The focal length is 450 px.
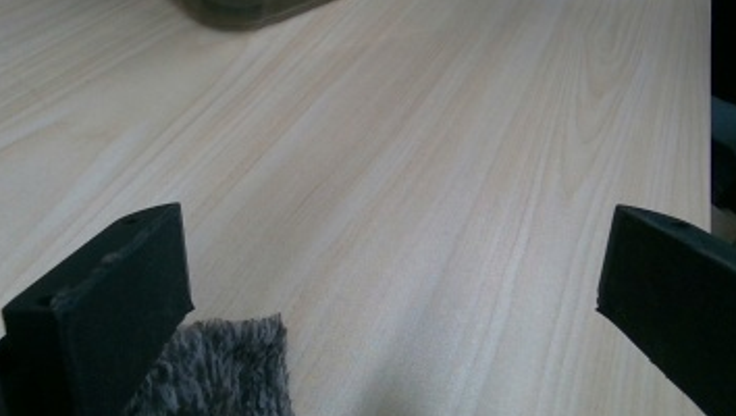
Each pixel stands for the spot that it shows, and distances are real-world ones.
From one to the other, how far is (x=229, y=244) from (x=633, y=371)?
0.150m

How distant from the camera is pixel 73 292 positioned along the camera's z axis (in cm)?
6.1

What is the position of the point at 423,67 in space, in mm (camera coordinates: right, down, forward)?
(28, -72, 231)

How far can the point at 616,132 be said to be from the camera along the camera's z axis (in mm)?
241

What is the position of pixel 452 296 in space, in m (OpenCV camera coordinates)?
(0.030, 0.032, 0.165)

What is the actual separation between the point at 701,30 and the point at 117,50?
0.383m

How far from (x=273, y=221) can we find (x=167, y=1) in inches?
5.25

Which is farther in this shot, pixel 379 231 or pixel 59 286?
pixel 379 231

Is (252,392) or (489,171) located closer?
(252,392)

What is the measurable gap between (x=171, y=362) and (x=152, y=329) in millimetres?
33

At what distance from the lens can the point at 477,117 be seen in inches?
8.69

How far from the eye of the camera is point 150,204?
0.155 metres

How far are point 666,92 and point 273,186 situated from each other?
0.806 ft

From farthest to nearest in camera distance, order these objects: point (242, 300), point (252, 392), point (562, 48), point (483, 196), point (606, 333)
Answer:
point (562, 48), point (483, 196), point (606, 333), point (242, 300), point (252, 392)

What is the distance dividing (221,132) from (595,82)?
21.1 cm

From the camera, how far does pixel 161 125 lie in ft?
0.570

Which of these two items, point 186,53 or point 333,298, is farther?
point 186,53

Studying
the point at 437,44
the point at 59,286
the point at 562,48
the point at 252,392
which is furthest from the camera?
the point at 562,48

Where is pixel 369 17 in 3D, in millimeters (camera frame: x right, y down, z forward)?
(1, -104, 244)

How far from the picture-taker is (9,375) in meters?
0.058

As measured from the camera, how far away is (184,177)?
0.164 meters

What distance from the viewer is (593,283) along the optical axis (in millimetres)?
182

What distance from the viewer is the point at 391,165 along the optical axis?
7.52 inches
